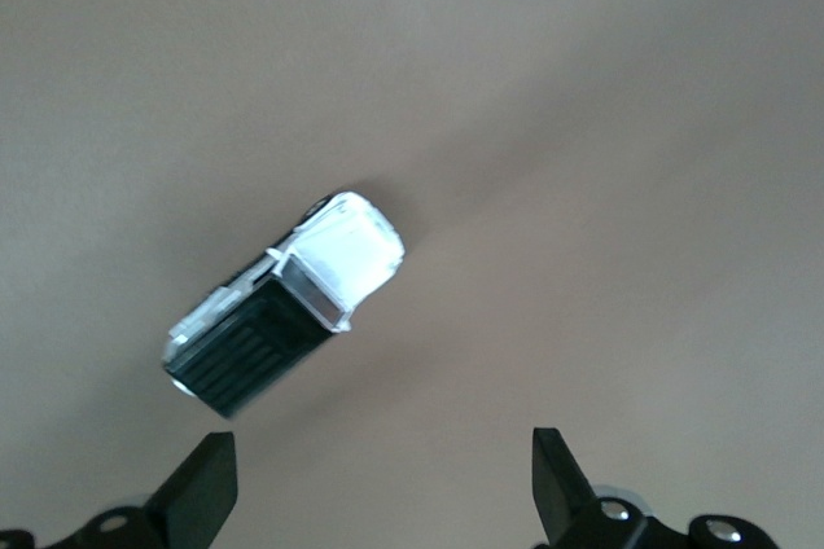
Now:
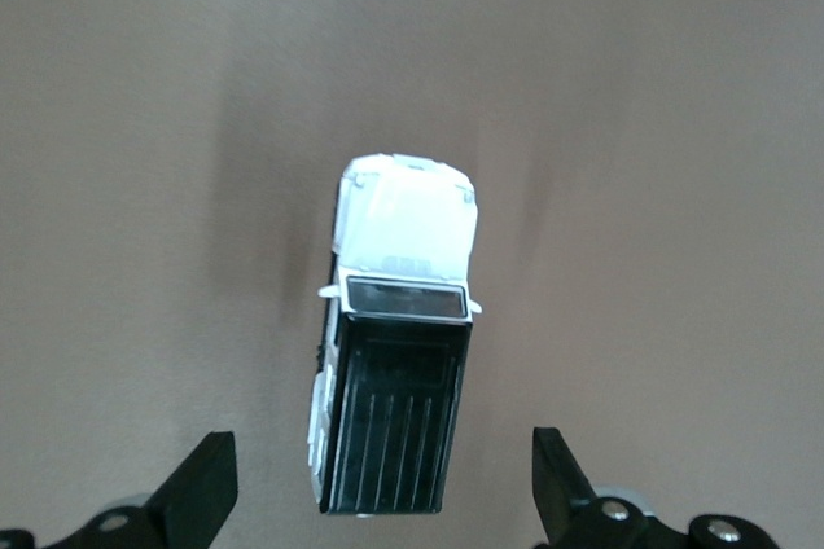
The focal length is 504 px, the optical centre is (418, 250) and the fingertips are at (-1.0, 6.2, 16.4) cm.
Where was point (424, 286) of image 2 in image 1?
[327, 292]
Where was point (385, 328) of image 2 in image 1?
[289, 298]
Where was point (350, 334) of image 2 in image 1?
[267, 286]
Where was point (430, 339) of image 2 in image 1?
[305, 325]
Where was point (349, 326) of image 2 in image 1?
[269, 281]
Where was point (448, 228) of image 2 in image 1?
[366, 273]
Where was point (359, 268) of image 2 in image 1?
[302, 254]
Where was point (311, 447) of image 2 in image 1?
[181, 325]
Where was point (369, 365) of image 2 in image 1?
[262, 311]
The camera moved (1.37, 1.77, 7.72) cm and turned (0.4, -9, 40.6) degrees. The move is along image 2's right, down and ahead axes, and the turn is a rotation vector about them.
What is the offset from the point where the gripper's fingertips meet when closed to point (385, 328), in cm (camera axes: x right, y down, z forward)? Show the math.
Match in image 1: (289, 298)
Lens distortion: small
Corrected for the turn = (289, 298) rotated by (-0.4, 9, -40.6) degrees = (426, 345)
Parallax in x = 426 − 385 = 41 px
Pixels from centre = 426 − 418 = 8 px
Depth = (focal length × move right − pixels from centre × move ahead) ÷ parallax = (504 × 1.37 − 8 × 7.72) ÷ 41 = (690.48 − 61.76) ÷ 41 = 628.72 ÷ 41 = 15.3 cm
Right of the camera = (x − centre x) × depth ÷ focal length = (385 − 418) × 15.3 ÷ 504 = -1.0 cm
Down from the camera = (y − centre y) × depth ÷ focal length = (328 − 250) × 15.3 ÷ 504 = 2.4 cm
Offset = (right, down, depth) − fingertips = (-1.0, 2.4, 15.3) − (-1.0, 6.2, 16.4) = (0.0, -3.8, -1.1) cm
Would closing now pinch that exact spot? no
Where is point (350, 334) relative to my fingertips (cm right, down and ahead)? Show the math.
Match in image 1: (267, 286)
Lens distortion: small
Corrected for the turn = (267, 286) rotated by (-0.4, 9, -40.6) degrees = (402, 349)
Parallax in x = 402 − 350 = 52 px
Pixels from centre = 402 − 418 = -16 px
Depth = (focal length × move right − pixels from centre × move ahead) ÷ parallax = (504 × 1.37 − (-16) × 7.72) ÷ 52 = (690.48 − (-123.52)) ÷ 52 = 814 ÷ 52 = 15.7 cm
Right of the camera = (x − centre x) × depth ÷ focal length = (350 − 418) × 15.7 ÷ 504 = -2.1 cm
Down from the camera = (y − centre y) × depth ÷ focal length = (334 − 250) × 15.7 ÷ 504 = 2.6 cm
Offset = (right, down, depth) − fingertips = (-2.1, 2.6, 15.7) − (-1.0, 6.2, 16.4) = (-1.1, -3.6, -0.7) cm
Would closing now pinch that exact spot? no
